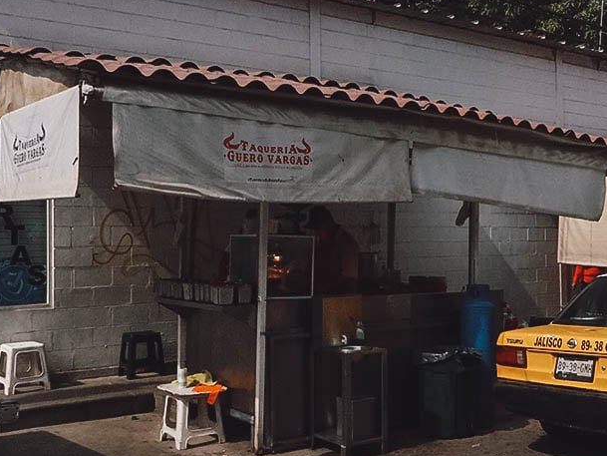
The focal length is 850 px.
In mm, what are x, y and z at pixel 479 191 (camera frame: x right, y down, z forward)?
(1672, -350, 7890)

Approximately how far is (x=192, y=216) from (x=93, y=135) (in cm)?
140

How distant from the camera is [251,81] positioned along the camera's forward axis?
665 centimetres

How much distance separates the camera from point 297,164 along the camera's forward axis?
679 cm

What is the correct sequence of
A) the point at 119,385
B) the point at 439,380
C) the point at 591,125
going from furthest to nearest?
the point at 591,125
the point at 119,385
the point at 439,380

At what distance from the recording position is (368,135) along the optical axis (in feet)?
23.5

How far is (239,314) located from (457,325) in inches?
90.0

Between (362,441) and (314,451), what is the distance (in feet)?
1.46

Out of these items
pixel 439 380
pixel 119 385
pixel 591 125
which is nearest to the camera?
pixel 439 380

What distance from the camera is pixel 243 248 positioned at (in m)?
7.58

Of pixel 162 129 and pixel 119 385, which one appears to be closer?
pixel 162 129

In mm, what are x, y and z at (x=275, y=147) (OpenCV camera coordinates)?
(-212, -634, 6694)

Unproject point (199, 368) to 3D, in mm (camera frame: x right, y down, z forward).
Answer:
(-956, 1314, 8056)

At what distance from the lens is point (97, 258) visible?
9.18 m

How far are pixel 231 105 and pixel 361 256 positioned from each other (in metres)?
3.77

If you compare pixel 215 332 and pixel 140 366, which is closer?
pixel 215 332

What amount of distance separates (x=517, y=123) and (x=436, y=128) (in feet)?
3.24

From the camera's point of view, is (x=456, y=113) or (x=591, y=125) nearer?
(x=456, y=113)

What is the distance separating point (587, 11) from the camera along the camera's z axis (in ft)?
67.0

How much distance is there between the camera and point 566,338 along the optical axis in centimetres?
640

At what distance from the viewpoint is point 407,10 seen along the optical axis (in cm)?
1170

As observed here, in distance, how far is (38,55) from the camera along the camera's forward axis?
7347mm

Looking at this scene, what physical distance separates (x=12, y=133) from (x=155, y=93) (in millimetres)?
1811
